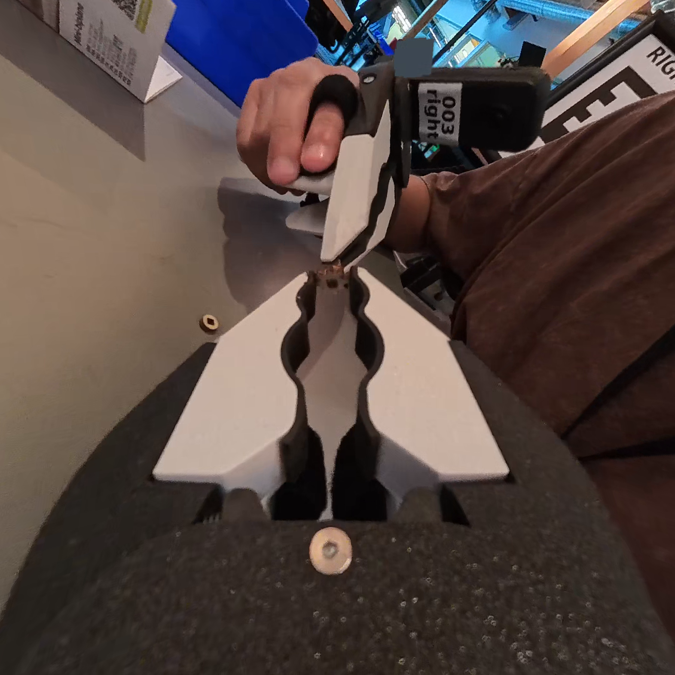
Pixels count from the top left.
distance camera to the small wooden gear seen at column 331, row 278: 14.2 cm.
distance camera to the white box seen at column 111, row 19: 18.0 cm.
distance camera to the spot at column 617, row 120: 30.8 cm.
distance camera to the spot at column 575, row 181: 32.3 cm.
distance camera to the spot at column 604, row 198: 29.9 cm.
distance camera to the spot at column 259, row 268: 24.0 cm.
